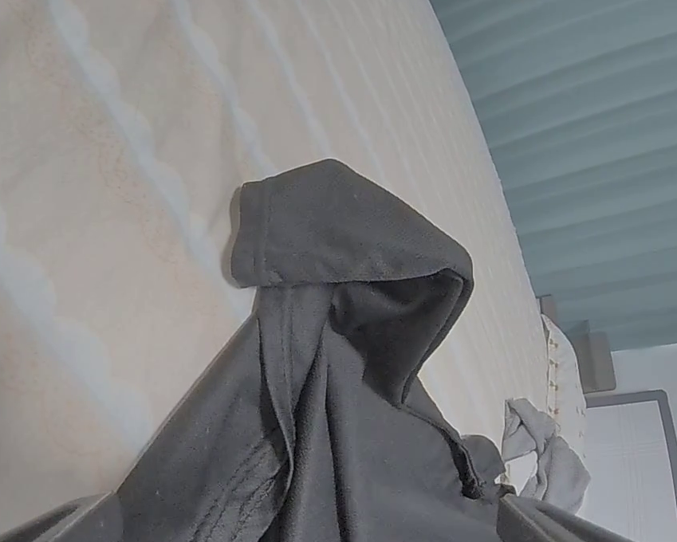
<question>At what distance from the camera does the spot at column 269, row 536 appear?</question>
<answer>17 cm</answer>
<question>I want to know how far the spot at column 261, row 344 is from the camera.</question>
<answer>19 cm</answer>
<question>What margin of depth does the spot at column 521, row 297 have over the spot at column 360, row 414?</question>
<answer>83 cm</answer>
<question>i need the depth for the spot at column 544, row 347</question>
<answer>136 cm</answer>
<question>I need to know if the spot at column 646, row 353 is closer than 300 cm to the camera. True or false?</question>
<answer>true</answer>
<question>What's the camera depth reading for the spot at column 430, row 211?</question>
<answer>48 cm</answer>
<question>How far are the spot at column 544, row 347 and the spot at column 521, row 297 from each other?</question>
<answer>41 cm</answer>
